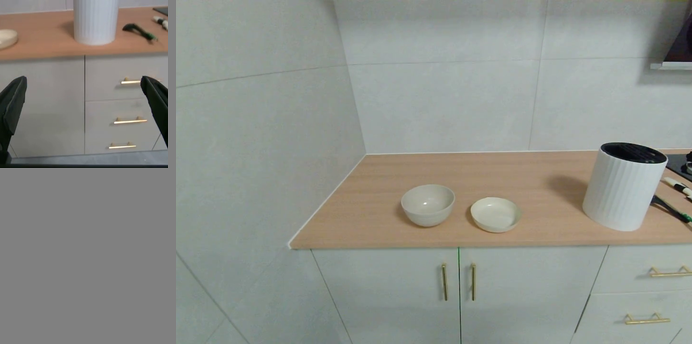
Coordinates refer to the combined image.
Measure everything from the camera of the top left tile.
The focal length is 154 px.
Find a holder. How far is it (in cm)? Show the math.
Location: (95, 21)
Edge pixels: (73, 22), (116, 22)
Apparent size = 116 - 73 = 43 px
True size ≈ 12.8 cm
Distance = focal length * true size / apparent size = 154 * 12.8 / 43 = 45.8 cm
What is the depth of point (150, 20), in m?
0.667
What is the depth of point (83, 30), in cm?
45.0
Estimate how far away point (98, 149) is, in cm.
82.2
